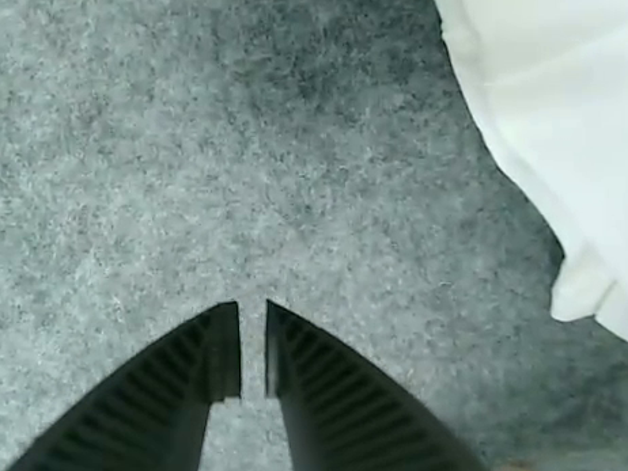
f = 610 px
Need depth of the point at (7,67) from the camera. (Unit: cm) Around 14.8 cm
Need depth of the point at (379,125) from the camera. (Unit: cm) Around 15.7 cm
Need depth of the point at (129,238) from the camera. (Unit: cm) Around 16.6 cm
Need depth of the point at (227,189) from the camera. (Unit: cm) Around 16.1 cm
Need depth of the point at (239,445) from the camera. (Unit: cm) Around 19.0 cm
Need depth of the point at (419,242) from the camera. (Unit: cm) Around 16.8 cm
